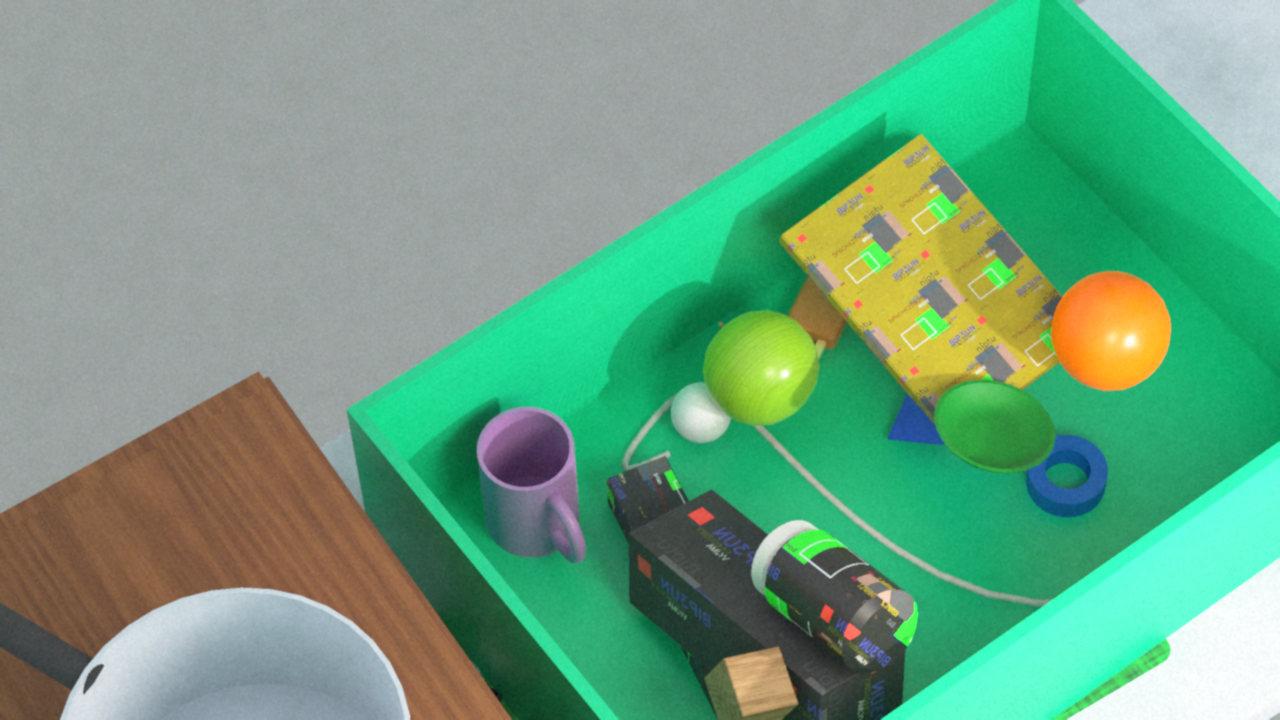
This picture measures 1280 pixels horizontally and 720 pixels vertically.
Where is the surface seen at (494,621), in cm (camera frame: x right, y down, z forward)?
(-9.5, 17.1, 227.0)

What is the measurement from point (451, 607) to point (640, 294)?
0.258m

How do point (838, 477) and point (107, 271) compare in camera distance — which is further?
point (107, 271)

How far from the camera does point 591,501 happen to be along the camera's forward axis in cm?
244.9

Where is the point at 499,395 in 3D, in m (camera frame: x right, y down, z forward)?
(-0.097, 0.024, 2.398)

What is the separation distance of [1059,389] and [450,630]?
47.2 centimetres

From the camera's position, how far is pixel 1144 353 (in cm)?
232.5

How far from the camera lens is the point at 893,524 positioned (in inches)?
95.81

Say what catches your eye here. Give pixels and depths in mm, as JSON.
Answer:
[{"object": "bowl", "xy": [994, 426], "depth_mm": 2357}]

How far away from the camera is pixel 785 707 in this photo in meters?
2.228

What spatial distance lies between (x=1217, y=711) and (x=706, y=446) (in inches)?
15.90

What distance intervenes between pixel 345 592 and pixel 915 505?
49.3 centimetres

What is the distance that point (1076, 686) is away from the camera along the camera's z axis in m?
2.336

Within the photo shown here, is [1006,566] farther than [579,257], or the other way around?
[579,257]

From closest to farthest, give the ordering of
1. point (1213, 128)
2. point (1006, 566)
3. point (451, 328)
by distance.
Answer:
1. point (1006, 566)
2. point (1213, 128)
3. point (451, 328)

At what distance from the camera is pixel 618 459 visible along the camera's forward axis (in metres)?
2.466

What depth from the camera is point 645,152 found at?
12.035 ft

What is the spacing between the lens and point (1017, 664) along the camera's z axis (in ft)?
7.312
